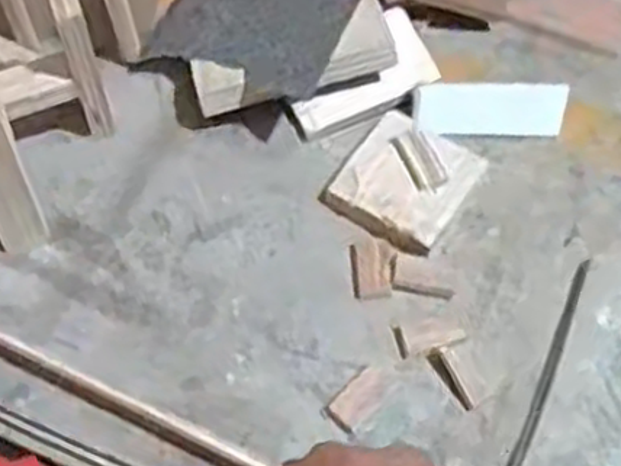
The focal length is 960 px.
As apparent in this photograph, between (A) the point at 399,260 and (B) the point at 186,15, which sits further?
(B) the point at 186,15

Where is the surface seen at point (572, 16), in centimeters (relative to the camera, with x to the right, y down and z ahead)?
(18.3, -15.1, 67.9)

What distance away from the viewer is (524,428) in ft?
1.709

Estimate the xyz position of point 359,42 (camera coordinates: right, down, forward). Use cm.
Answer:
(3.0, -11.6, 58.9)

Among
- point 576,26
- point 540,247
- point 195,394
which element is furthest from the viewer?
point 576,26

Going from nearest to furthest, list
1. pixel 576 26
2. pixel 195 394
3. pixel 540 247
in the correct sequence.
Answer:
pixel 195 394 < pixel 540 247 < pixel 576 26

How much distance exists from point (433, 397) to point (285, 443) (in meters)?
0.087

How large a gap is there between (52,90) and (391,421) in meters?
0.272

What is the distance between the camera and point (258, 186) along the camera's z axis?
59.3 cm

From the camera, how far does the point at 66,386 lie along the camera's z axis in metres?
0.518

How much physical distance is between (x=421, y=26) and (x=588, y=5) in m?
0.124

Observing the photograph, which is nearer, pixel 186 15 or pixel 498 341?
pixel 498 341

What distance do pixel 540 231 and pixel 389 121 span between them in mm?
116

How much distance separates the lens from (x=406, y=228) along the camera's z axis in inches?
22.35

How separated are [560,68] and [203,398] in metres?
0.335

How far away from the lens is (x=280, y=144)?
610mm

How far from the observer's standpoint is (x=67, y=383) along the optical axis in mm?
518

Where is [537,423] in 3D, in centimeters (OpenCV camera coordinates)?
(12.4, 10.4, 52.5)

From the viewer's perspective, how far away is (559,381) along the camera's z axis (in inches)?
21.28

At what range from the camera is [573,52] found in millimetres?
668

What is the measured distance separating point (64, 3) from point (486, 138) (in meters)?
0.275

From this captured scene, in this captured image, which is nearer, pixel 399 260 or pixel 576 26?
pixel 399 260

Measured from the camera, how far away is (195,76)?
23.63 inches
